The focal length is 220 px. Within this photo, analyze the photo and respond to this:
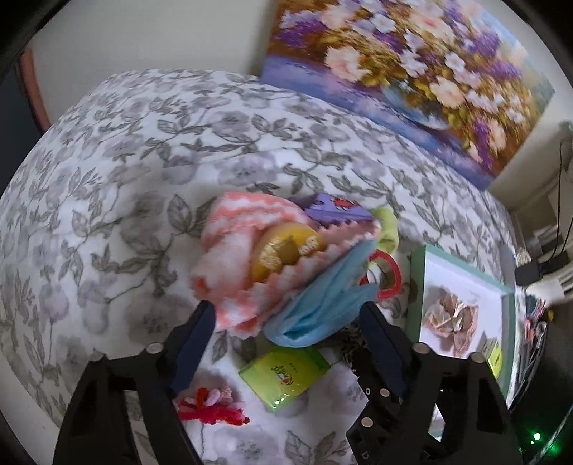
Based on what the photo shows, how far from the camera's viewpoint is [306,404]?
0.166 m

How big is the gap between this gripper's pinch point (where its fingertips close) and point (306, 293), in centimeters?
1.4

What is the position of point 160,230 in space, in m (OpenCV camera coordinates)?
(-0.133, -0.016, 0.206)

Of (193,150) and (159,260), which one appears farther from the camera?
(193,150)

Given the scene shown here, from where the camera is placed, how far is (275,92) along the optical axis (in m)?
0.350

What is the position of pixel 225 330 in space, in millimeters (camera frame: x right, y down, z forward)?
(-54, 76, 182)

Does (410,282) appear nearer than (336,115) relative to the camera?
Yes

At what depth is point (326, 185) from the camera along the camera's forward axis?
270 millimetres

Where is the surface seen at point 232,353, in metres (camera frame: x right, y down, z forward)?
(-0.048, 0.095, 0.175)

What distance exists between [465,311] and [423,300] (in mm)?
66

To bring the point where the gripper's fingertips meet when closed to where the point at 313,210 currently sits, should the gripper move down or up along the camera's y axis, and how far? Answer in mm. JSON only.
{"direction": "up", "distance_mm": 63}

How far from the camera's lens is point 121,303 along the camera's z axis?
0.552 ft

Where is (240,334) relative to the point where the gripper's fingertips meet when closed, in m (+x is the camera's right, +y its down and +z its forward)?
(-0.034, 0.033, 0.026)

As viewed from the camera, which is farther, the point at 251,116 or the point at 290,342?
the point at 251,116

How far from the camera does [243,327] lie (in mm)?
155

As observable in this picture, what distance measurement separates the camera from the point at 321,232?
15.8cm

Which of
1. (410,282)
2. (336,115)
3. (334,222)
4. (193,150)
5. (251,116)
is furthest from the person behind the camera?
(336,115)

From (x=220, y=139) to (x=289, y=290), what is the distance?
241 millimetres

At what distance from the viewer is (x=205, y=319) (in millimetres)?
98

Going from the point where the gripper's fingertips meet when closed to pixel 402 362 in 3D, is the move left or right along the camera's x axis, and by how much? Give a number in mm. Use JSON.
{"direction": "right", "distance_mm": 45}

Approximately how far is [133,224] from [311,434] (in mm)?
287

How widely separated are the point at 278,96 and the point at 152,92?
0.870 ft

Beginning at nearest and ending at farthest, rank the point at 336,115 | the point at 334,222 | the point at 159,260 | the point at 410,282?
the point at 334,222
the point at 159,260
the point at 410,282
the point at 336,115

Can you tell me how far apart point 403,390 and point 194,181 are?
26.5 cm

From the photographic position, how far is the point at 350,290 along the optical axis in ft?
0.457

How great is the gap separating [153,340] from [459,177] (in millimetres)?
617

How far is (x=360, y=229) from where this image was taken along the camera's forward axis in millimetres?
158
